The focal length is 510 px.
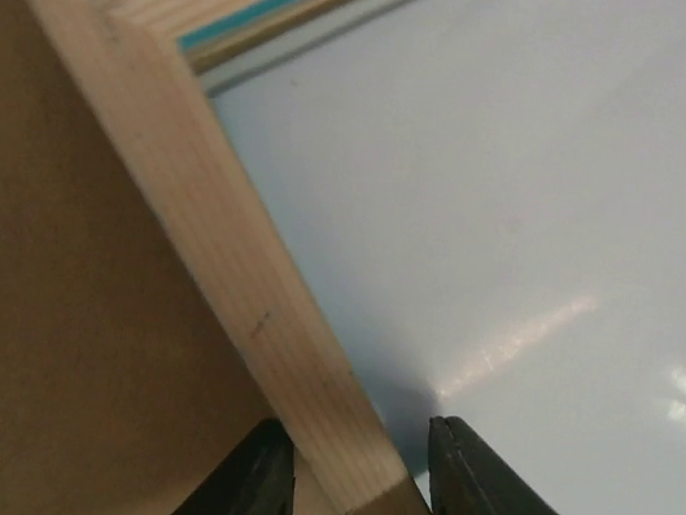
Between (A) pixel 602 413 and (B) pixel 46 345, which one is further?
(A) pixel 602 413

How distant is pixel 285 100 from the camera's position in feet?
0.317

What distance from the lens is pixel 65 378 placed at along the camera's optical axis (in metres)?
0.094

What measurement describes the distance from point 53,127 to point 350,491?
8.2cm

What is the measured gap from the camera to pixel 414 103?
0.102 m

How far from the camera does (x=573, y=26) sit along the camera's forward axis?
0.107m

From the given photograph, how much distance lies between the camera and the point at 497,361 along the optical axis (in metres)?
0.113

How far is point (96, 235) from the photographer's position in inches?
3.63

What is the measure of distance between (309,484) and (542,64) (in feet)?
0.331

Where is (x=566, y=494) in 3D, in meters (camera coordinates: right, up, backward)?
(0.055, -0.059, -0.123)

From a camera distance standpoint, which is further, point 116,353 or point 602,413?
point 602,413

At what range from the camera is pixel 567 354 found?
11.8 centimetres

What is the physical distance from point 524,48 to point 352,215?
0.167 ft

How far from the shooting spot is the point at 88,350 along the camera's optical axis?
0.309ft

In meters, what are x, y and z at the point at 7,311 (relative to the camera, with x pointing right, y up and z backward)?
(-0.060, -0.010, -0.090)

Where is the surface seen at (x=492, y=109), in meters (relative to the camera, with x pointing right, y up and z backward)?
(0.031, 0.031, -0.106)

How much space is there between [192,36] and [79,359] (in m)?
0.061

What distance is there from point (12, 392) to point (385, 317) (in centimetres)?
7.2

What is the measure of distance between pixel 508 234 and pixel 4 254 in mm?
98

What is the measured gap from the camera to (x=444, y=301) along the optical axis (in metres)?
0.109

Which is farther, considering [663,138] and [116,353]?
[663,138]
